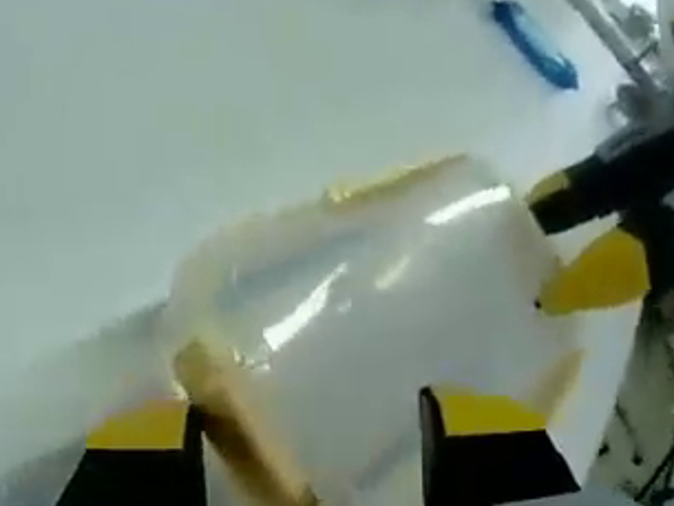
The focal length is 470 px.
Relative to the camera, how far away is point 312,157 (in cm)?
26.2

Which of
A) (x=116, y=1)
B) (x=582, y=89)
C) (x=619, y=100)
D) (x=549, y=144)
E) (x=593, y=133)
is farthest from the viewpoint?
(x=619, y=100)

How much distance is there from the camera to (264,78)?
269 mm

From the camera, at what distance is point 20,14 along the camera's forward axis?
185 mm

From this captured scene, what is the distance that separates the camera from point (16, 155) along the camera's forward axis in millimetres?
161

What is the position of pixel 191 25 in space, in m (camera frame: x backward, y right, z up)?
(-0.254, -0.090, 0.138)

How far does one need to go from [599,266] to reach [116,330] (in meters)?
0.19

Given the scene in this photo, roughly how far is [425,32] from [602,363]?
0.37 m

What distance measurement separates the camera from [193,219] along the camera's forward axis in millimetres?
201

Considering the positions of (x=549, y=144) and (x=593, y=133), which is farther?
(x=593, y=133)

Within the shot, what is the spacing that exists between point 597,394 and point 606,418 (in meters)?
0.02

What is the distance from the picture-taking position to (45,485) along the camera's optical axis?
0.396ft

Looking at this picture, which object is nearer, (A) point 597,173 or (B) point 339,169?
(A) point 597,173

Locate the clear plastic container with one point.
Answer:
(354, 317)

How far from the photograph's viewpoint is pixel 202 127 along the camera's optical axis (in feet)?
0.74

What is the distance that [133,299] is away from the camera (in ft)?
0.56

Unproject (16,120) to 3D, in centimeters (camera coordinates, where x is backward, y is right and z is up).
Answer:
(-16.6, -14.1, 5.4)

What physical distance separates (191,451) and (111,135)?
0.520ft
